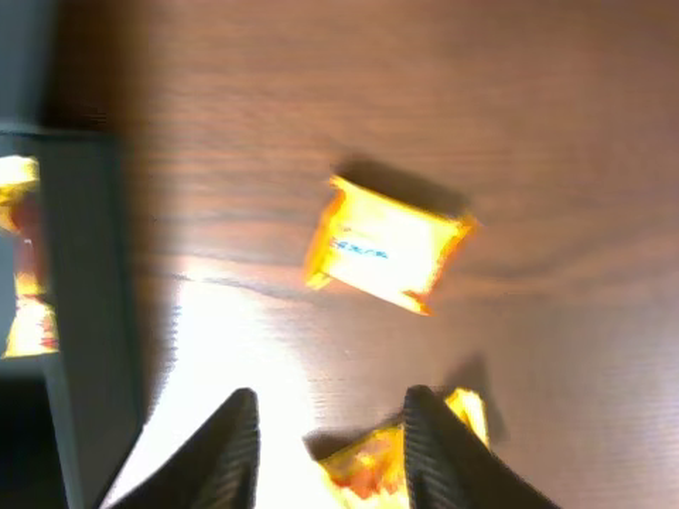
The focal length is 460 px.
- How far back from the lens is pixel x=368, y=106? Round it.
- 24 cm
- How far back from the lens is pixel x=459, y=125? Round it.
- 25 cm
- How far back from the lens is pixel x=292, y=252? Round it.
- 26 cm
- How far back from the lens is pixel x=401, y=214? Round it.
- 23 cm
- How far back from the lens is pixel x=232, y=293? Round it.
- 26 cm
